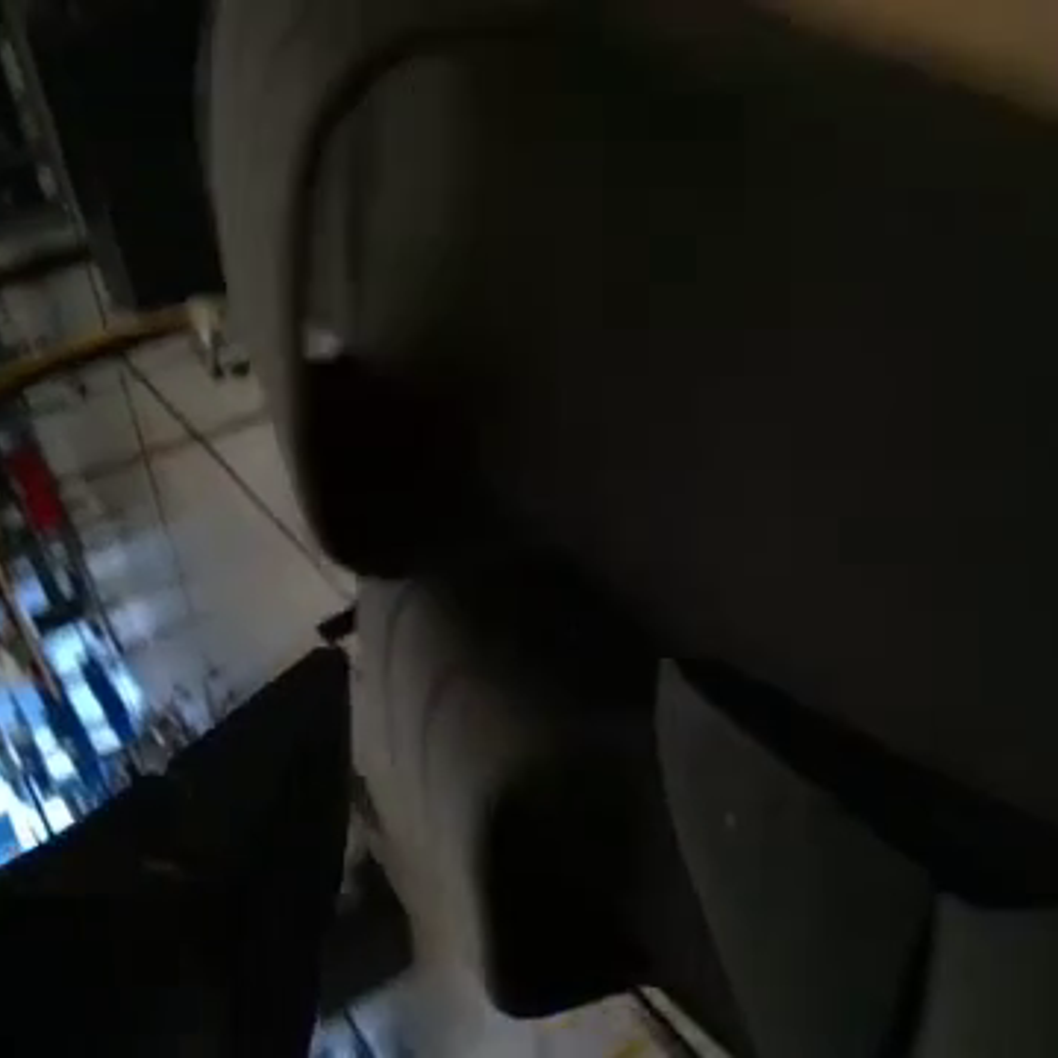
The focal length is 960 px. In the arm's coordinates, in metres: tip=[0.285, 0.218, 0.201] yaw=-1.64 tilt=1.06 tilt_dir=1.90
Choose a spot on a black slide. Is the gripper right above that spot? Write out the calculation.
Black slide: pixel (800, 383)
Where the gripper would land: (724, 595)
Offset right in the image ≈ -0.001 m
Offset up in the image ≈ 0.029 m
Image right, in the arm's axes = (cos(yaw), sin(yaw)) = (cos(-1.64), sin(-1.64)) = (-0.069, -0.998)
Image up, in the arm's axes = (-sin(yaw), cos(yaw)) = (0.998, -0.069)
Move = offset right * image right + offset up * image up = -0.001 * (-0.069, -0.998) + 0.029 * (0.998, -0.069) = (0.029, -0.001) m
Goal = tip + move = (0.285, 0.218) + (0.029, -0.001) = (0.314, 0.217) m
Distance to move = sqrt(0.029^2 + (-0.001)^2) = 0.029 m
Lined up (within 0.02 m)? 0.029 >= 0.02, so no
